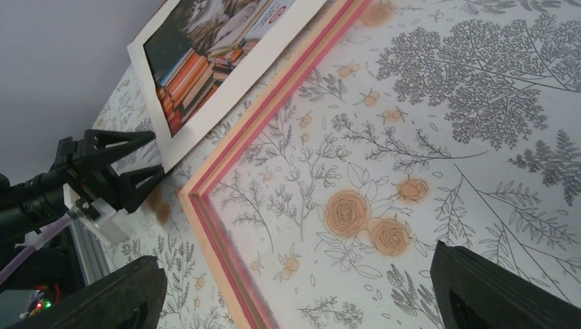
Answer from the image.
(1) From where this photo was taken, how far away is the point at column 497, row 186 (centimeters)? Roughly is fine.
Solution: 19 cm.
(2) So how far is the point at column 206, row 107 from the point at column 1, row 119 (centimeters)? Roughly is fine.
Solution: 50 cm.
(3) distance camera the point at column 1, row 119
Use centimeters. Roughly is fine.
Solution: 58 cm.
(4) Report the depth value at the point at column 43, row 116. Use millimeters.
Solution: 623 mm.
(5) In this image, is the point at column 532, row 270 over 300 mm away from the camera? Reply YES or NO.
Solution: NO.
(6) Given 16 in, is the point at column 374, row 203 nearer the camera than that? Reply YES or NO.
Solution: YES.
